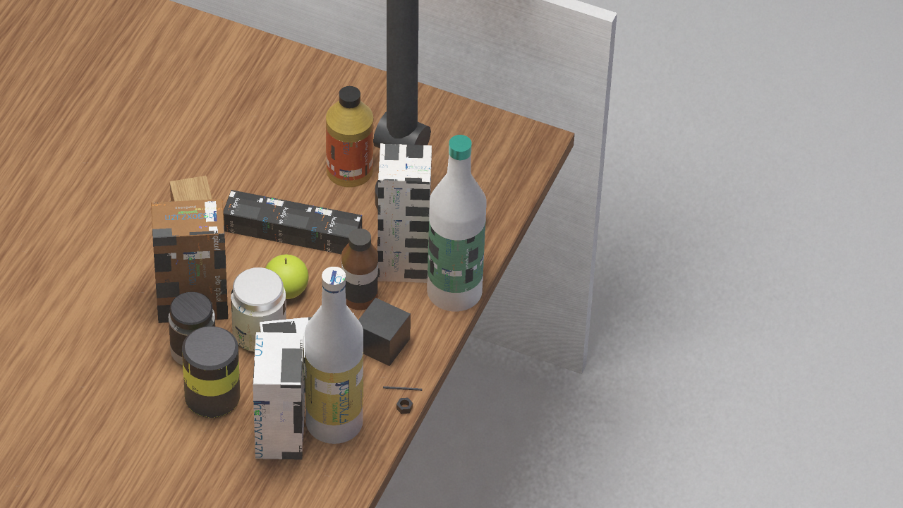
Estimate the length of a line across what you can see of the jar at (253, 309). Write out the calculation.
Real size ≈ 7.3 cm
Edge pixels: (231, 310), (285, 308)
Size in pixels = √((285 - 231)² + (310 - 308)²) = 54 px
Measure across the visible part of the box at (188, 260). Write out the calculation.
Real size ≈ 9.4 cm
Edge pixels: (154, 262), (225, 258)
Size in pixels = √((225 - 154)² + (262 - 258)²) = 71 px
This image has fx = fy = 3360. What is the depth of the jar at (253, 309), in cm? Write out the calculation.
Depth = focal length × real size / size in pixels = 3360 × 7.3 / 54 = 454.2 cm
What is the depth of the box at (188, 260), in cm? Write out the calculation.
Depth = focal length × real size / size in pixels = 3360 × 9.4 / 71 = 444.8 cm
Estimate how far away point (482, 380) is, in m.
5.38
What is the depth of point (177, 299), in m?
4.49
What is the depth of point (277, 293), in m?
4.49
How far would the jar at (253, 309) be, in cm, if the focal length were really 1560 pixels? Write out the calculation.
Depth = focal length × real size / size in pixels = 1560 × 7.3 / 54 = 210.9 cm
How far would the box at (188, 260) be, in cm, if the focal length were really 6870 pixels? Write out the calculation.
Depth = focal length × real size / size in pixels = 6870 × 9.4 / 71 = 909.5 cm
